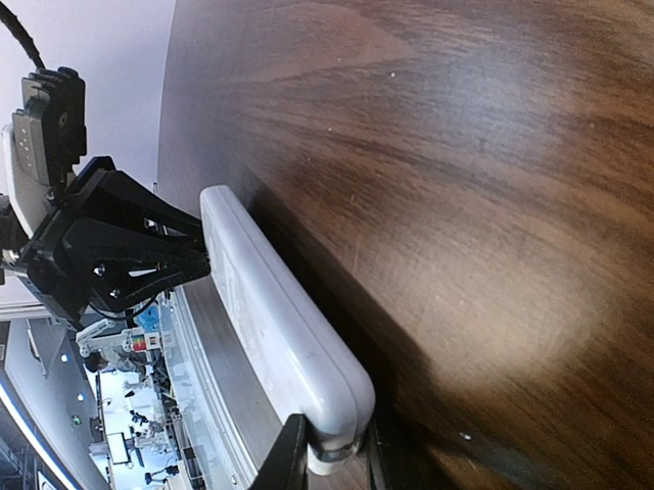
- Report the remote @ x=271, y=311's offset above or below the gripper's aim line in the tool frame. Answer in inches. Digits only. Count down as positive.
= -1.2
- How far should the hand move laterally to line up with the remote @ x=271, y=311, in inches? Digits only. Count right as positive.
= -0.7
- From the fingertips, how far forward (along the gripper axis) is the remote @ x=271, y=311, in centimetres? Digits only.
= 1.7
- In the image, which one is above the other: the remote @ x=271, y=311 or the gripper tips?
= the remote @ x=271, y=311
